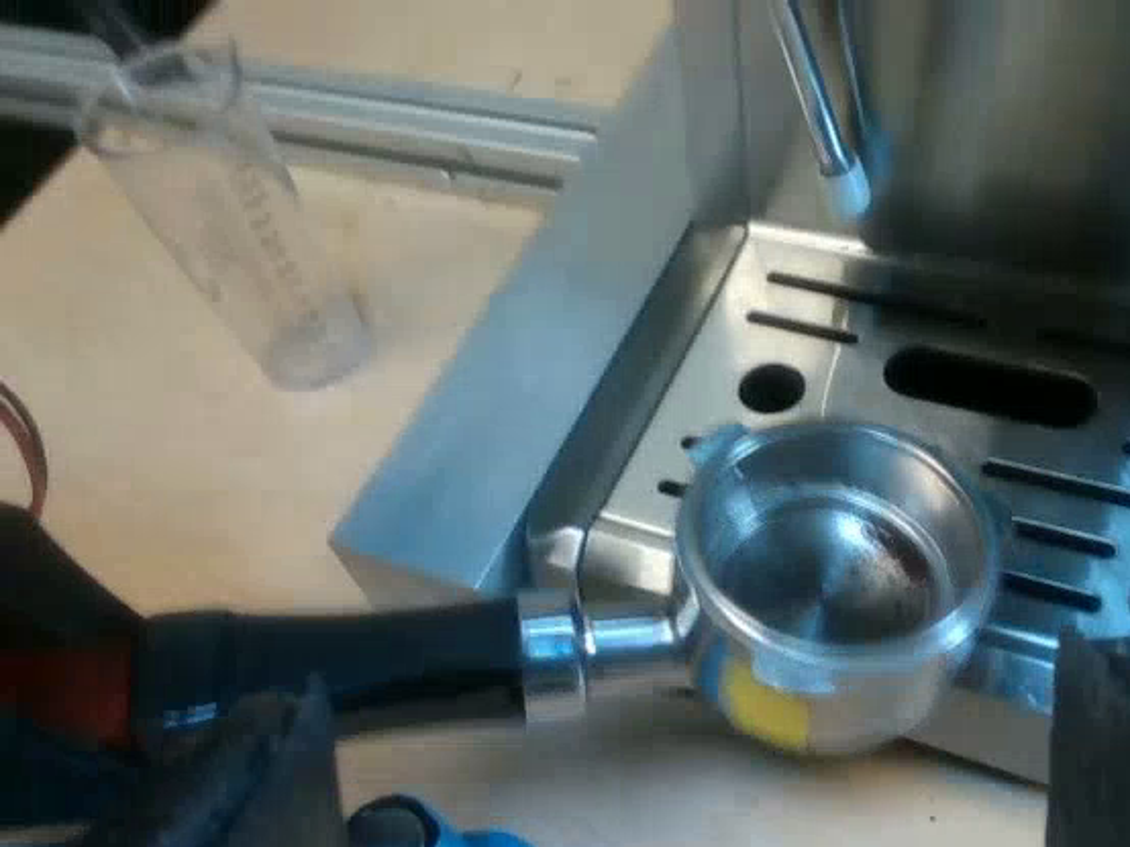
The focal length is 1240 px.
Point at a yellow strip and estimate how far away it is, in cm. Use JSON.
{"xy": [772, 715], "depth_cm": 23.1}
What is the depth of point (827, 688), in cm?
22.1
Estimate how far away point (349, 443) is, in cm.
44.1
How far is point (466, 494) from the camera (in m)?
0.35
